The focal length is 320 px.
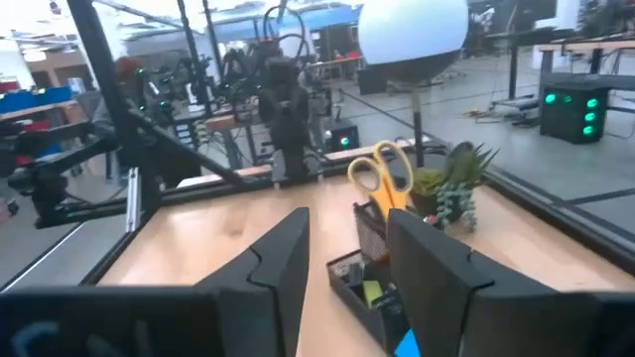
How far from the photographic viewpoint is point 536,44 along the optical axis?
3.351 m

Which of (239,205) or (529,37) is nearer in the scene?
(239,205)

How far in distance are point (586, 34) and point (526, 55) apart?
735mm

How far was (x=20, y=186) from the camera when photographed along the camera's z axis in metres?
0.723

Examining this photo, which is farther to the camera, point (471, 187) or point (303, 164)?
point (303, 164)

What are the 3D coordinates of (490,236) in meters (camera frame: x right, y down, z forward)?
(0.254, 0.087, 0.468)

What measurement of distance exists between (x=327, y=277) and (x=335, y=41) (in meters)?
3.940

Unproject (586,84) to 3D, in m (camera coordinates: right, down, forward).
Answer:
(2.328, -0.789, 2.752)

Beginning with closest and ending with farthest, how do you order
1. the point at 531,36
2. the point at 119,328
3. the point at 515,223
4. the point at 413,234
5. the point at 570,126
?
1. the point at 119,328
2. the point at 413,234
3. the point at 515,223
4. the point at 570,126
5. the point at 531,36

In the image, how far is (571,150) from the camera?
2.709 meters

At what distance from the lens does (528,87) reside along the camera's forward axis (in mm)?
3742

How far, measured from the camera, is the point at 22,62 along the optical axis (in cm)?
337.6

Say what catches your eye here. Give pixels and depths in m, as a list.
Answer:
- organizer [370, 283]: 0.393 m

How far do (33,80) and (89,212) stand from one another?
383.1 cm

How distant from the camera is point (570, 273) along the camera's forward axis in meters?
0.377

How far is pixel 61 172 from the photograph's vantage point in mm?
774

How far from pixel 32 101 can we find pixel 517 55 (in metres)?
4.963

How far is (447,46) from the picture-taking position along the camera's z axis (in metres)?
0.551
